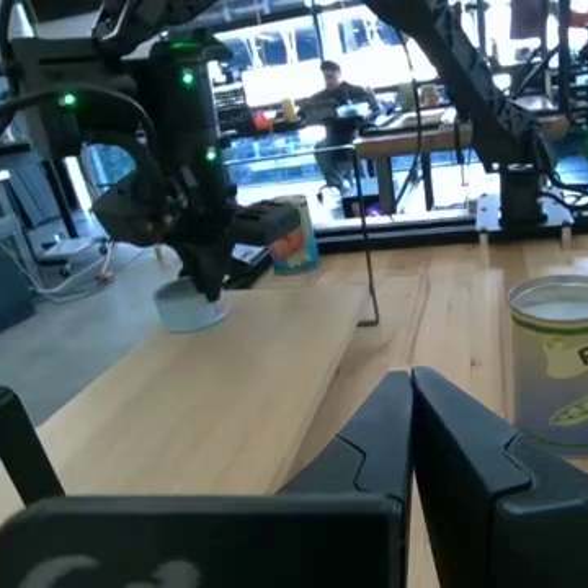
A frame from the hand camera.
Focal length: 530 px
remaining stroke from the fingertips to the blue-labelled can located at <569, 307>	7.7 in
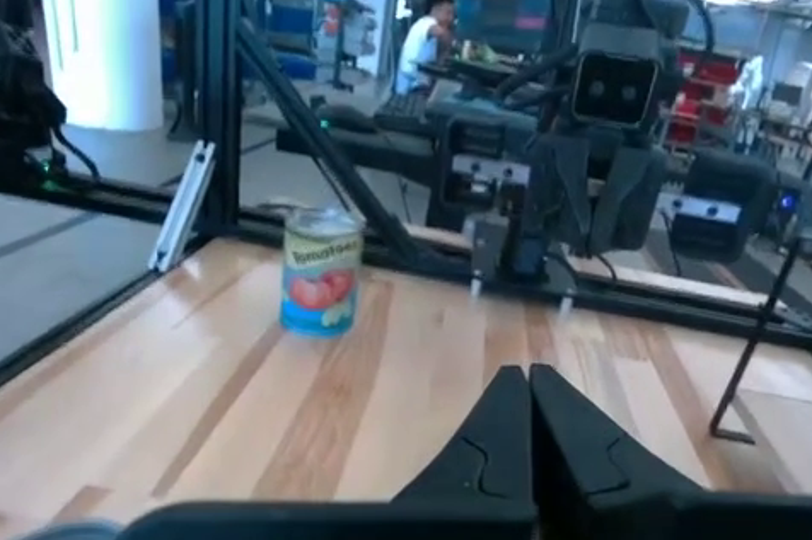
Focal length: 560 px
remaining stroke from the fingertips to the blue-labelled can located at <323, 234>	13.9 in
